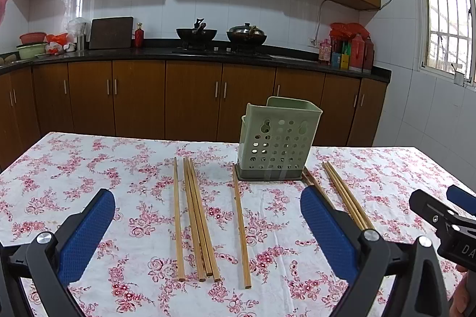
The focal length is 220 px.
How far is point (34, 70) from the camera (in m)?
1.37
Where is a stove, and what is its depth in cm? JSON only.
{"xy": [220, 49], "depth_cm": 164.6}
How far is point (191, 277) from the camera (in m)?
0.21
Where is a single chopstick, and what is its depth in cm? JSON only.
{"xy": [241, 227], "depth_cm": 28.7}
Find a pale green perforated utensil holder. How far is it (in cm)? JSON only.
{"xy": [278, 144], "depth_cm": 37.5}
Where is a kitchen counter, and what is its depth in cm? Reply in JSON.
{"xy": [150, 55], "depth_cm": 142.6}
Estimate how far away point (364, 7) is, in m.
1.65
